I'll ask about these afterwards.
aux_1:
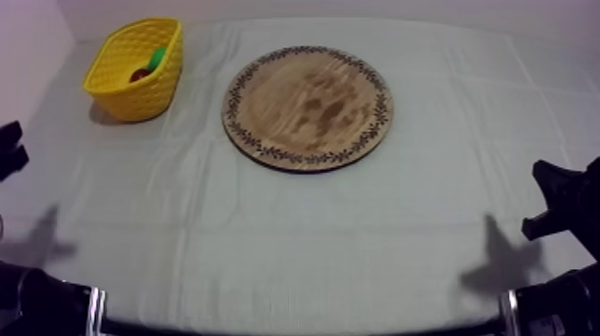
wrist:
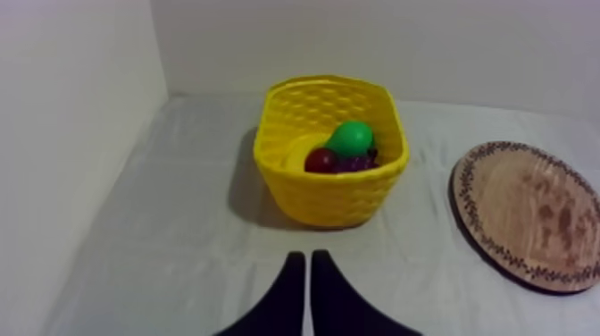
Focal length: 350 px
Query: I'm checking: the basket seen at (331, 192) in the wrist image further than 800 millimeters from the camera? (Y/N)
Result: N.
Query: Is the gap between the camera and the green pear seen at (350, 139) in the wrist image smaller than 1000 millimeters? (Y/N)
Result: Y.
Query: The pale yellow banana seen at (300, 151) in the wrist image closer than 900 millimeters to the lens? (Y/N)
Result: Y.
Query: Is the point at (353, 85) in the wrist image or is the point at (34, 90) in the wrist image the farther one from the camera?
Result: point at (353, 85) in the wrist image
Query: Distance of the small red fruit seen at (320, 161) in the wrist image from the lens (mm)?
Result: 484
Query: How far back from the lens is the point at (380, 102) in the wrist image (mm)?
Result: 520
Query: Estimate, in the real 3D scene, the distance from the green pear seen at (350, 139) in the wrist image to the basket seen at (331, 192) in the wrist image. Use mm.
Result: 136
